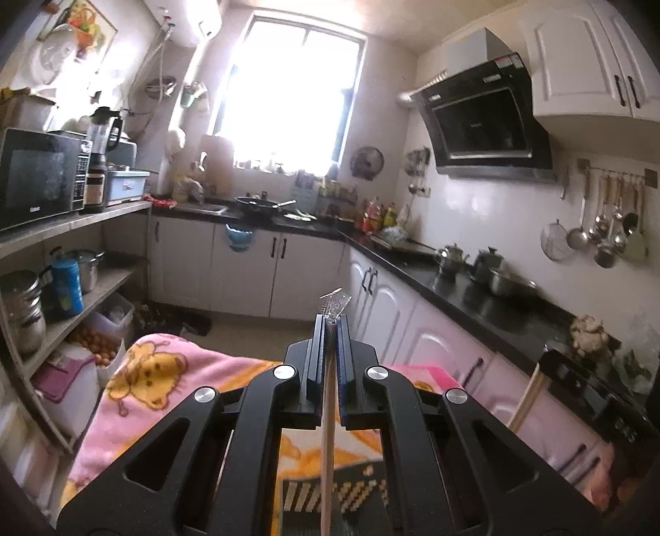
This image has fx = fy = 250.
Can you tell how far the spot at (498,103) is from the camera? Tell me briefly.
From where the picture was taken, the spot at (498,103) is about 80.5 cm away.
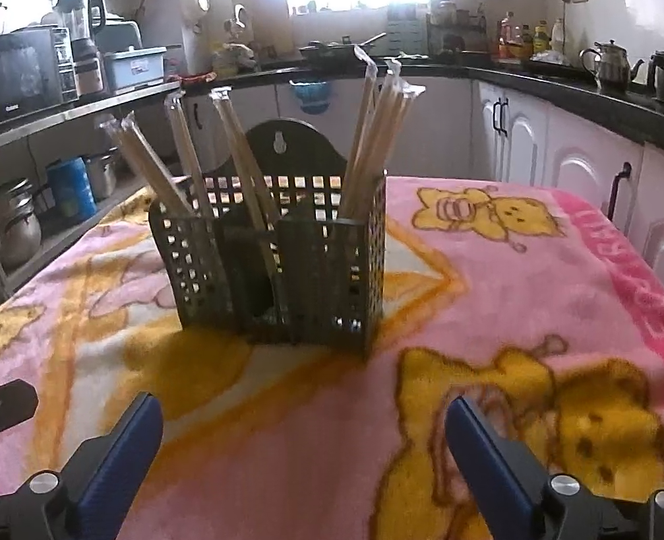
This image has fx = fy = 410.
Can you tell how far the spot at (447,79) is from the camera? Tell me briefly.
From where the picture was taken, the spot at (447,79) is about 148.6 cm away.
